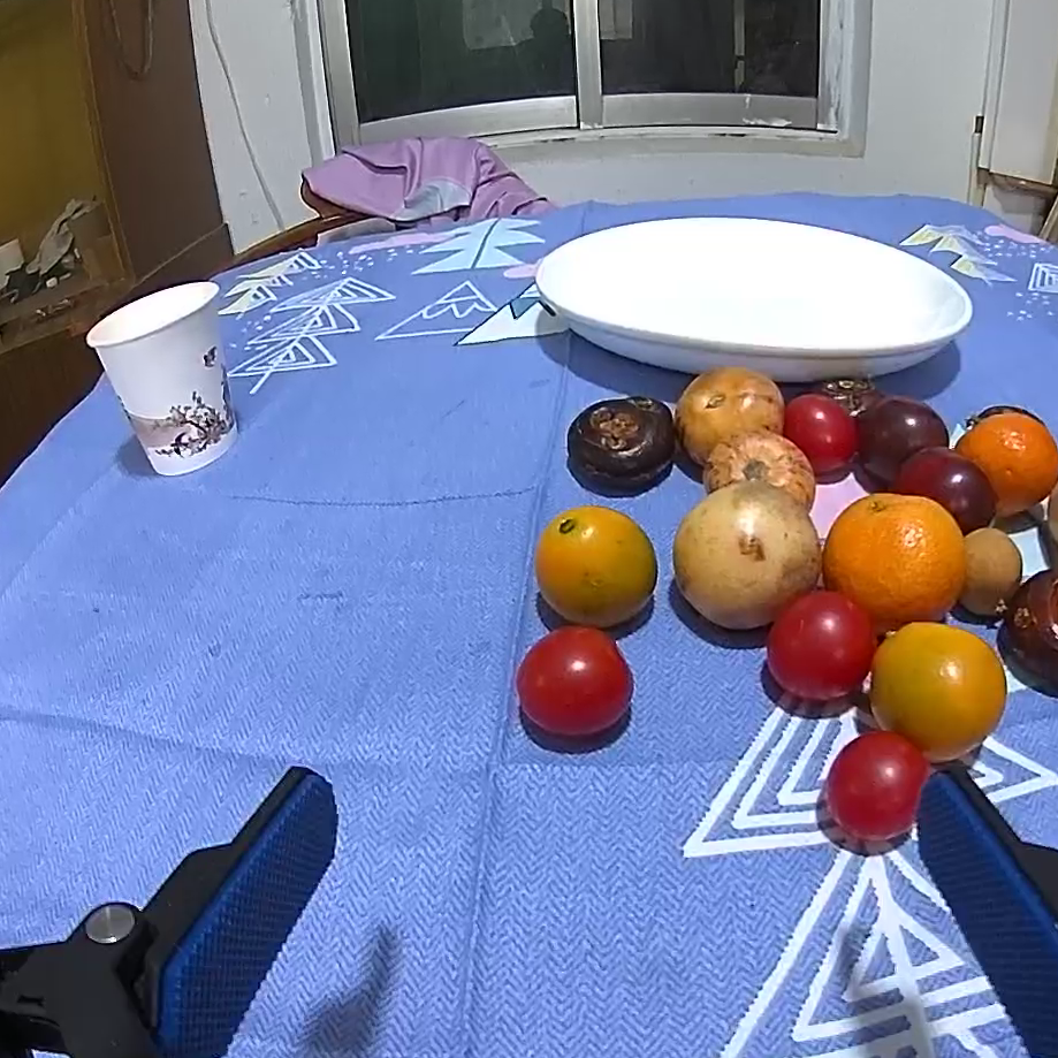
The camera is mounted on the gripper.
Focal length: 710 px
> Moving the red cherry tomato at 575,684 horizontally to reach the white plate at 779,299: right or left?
right
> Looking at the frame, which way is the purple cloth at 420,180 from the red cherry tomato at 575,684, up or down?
up
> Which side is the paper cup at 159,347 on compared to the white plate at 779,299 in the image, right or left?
left
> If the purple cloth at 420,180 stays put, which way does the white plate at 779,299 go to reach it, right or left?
left
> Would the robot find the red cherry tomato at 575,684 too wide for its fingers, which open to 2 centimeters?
yes
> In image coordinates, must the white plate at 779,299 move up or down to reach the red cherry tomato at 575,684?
down
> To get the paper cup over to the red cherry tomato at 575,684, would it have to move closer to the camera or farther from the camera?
closer
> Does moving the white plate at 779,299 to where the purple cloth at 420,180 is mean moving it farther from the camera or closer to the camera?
farther
